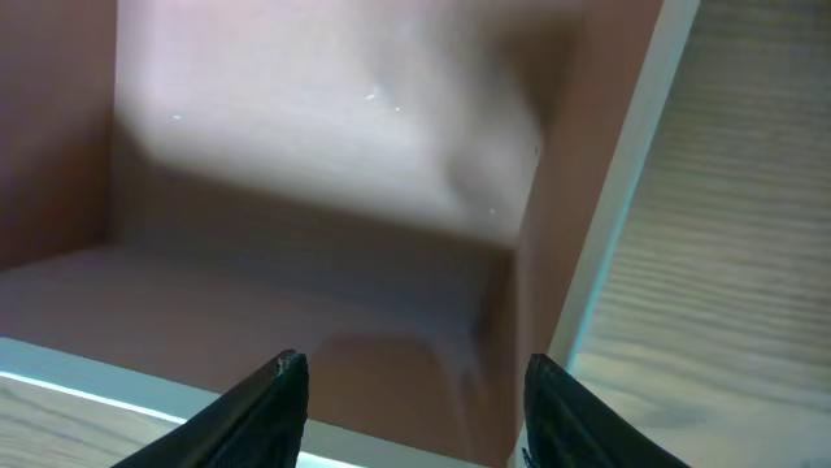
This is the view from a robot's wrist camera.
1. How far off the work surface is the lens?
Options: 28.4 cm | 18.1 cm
18.1 cm
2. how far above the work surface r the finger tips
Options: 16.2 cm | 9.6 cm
9.6 cm
